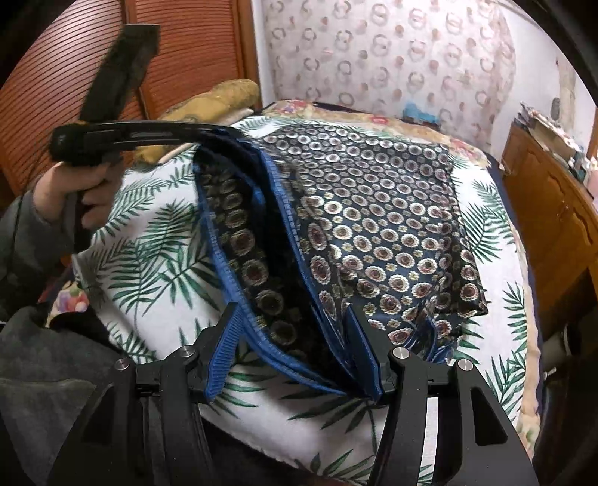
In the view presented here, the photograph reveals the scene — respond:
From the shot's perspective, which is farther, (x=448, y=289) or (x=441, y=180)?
(x=441, y=180)

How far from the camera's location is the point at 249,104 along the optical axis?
46.3 cm

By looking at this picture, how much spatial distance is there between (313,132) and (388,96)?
1865 mm

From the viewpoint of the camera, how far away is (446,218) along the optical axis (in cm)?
18.7

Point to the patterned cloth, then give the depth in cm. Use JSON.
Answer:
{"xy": [373, 224], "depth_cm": 19.7}

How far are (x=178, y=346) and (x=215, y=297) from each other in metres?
0.05

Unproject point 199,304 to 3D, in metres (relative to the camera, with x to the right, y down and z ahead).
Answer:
(-0.073, 0.045, 0.162)

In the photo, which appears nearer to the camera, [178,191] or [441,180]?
[441,180]

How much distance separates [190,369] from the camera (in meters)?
0.07

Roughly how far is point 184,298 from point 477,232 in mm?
306

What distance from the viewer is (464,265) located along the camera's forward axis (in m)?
0.14

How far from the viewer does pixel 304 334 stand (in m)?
0.12

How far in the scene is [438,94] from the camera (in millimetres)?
1306

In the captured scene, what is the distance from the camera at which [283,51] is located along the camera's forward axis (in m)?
1.59

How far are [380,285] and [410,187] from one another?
0.13 meters

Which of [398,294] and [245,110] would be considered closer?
[398,294]

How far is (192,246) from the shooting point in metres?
0.20

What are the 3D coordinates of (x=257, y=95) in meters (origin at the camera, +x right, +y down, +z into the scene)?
(-0.087, -0.365, 0.462)
